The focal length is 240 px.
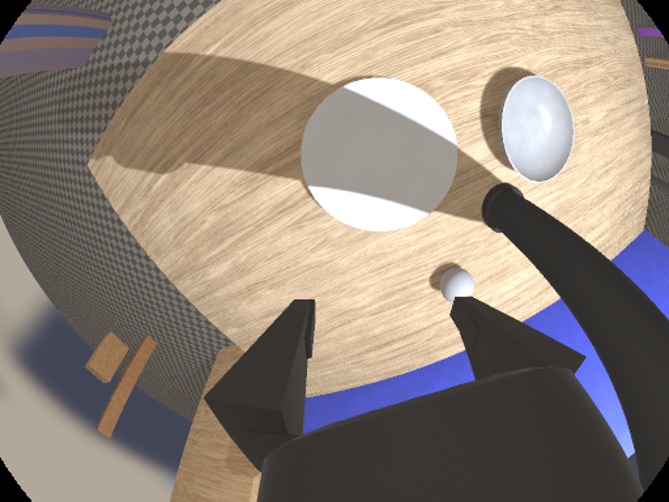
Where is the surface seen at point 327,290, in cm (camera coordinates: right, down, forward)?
(-1.4, 7.7, 46.9)

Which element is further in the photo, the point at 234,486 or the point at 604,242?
the point at 234,486

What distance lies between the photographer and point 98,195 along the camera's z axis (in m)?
1.035

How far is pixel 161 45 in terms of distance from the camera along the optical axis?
0.646 metres

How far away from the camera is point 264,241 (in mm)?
415

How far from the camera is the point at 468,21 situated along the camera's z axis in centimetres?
20.9

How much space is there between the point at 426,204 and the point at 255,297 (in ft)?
1.223

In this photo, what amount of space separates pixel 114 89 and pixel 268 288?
1436mm

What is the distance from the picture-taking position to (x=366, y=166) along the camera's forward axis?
341mm

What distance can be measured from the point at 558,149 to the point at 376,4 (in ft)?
1.241

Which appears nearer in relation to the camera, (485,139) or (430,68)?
(430,68)

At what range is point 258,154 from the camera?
1.106 ft

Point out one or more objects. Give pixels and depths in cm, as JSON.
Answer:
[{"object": "plate", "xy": [379, 154], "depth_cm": 33.1}, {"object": "ball", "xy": [456, 284], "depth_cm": 38.7}, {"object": "bowl", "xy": [536, 128], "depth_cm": 28.0}]

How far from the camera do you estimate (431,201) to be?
0.349 meters

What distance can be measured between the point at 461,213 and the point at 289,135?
0.306 meters

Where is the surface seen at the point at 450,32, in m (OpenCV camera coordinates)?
(0.168, -0.318, 0.224)

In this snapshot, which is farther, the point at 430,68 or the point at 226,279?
the point at 226,279

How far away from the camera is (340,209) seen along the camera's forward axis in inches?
14.28
